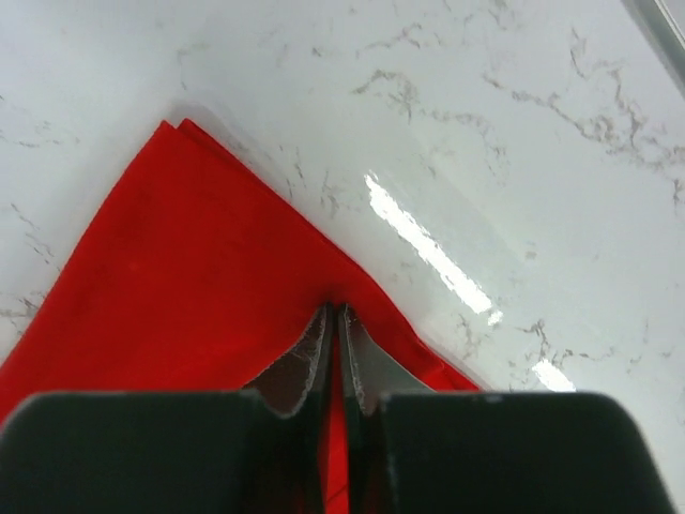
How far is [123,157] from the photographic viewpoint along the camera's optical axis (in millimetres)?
134

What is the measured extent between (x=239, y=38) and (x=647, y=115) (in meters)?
0.14

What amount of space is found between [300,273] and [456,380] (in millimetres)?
75

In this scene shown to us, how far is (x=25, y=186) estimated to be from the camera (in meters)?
0.14

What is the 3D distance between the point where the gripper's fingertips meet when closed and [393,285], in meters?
0.02

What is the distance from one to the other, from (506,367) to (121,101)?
168mm

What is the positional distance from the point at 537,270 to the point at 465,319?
32mm

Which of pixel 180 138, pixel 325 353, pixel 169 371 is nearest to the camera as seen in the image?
pixel 325 353

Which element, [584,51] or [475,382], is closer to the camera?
[584,51]

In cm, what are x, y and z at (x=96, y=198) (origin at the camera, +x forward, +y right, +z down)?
(13.8, -8.1, -2.0)

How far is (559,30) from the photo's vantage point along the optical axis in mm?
132

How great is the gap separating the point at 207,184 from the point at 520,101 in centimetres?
10.7

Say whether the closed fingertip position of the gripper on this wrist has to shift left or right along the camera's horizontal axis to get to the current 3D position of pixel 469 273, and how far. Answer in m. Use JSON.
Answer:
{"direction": "right", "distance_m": 0.049}

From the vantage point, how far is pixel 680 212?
0.501 feet

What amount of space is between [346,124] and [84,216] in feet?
0.30

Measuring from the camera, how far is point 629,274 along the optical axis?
0.16 metres

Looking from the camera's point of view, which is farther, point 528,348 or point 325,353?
point 528,348

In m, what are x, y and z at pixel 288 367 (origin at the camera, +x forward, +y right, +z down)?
(0.091, -0.011, 0.024)

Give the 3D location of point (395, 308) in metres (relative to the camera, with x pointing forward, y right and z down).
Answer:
(0.154, 0.020, 0.019)

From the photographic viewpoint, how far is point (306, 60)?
130 millimetres

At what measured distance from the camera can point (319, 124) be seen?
5.33 inches

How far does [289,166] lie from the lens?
13.9cm

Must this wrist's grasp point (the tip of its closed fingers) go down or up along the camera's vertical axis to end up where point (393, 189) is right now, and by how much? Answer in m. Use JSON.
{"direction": "up", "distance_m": 0.044}

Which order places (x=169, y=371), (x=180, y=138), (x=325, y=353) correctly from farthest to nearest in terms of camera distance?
1. (x=169, y=371)
2. (x=180, y=138)
3. (x=325, y=353)

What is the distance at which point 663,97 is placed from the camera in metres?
0.14

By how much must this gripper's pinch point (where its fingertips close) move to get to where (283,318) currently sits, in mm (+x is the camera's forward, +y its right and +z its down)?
(2, -19, 1)

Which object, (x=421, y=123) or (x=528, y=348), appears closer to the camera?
(x=421, y=123)
